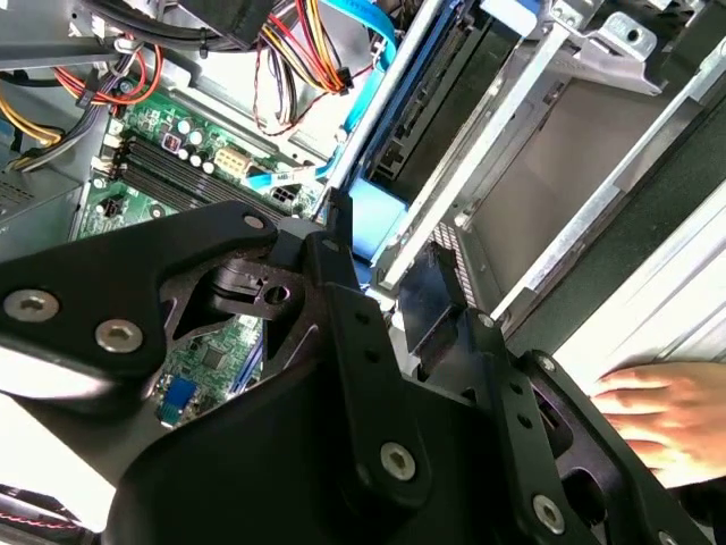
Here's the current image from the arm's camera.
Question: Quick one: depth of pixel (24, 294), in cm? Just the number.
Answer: 6.3

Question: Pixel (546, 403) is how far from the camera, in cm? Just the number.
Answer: 10.9

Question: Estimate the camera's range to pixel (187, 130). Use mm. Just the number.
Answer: 290

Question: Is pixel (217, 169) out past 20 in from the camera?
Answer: No.

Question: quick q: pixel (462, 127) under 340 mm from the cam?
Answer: Yes.

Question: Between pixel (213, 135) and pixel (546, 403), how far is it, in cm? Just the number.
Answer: 26.4

